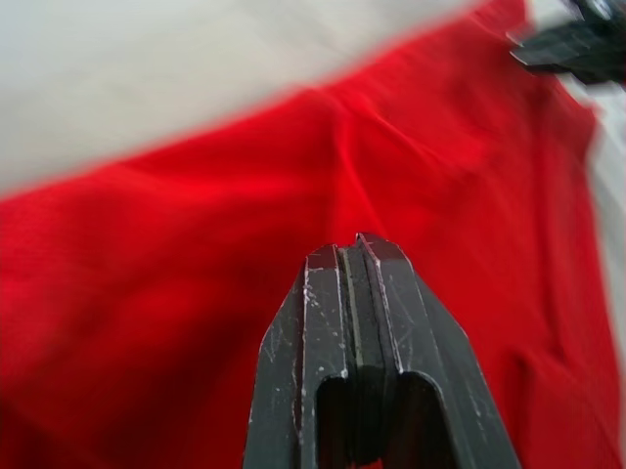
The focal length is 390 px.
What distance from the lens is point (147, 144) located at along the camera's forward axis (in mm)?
96

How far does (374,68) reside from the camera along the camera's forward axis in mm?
159

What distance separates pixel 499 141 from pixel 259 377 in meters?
0.195

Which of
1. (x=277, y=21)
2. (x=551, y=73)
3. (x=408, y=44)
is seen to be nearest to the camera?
(x=277, y=21)

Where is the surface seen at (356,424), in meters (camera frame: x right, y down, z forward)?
(0.007, 0.030, 0.061)

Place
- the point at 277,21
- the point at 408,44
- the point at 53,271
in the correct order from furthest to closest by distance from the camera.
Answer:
the point at 408,44 > the point at 277,21 > the point at 53,271

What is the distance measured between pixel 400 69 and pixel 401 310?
0.140m

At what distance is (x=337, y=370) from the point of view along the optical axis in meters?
0.055

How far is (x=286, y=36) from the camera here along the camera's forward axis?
0.458 ft

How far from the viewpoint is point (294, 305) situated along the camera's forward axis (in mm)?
68

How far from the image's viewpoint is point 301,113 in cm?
12.6

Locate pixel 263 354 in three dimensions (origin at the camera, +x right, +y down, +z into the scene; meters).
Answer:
(-0.008, 0.019, 0.060)

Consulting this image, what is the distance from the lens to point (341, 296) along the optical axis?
67mm

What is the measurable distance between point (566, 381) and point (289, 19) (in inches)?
7.09

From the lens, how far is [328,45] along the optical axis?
0.151m

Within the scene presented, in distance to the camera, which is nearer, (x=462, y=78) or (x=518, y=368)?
(x=518, y=368)

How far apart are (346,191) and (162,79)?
0.203 ft

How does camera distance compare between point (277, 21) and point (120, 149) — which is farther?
point (277, 21)

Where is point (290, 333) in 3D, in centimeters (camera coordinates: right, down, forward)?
(-0.4, 1.6, 6.3)

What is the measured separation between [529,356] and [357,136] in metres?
0.109

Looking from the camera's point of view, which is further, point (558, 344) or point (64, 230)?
point (558, 344)

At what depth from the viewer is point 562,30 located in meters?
0.233
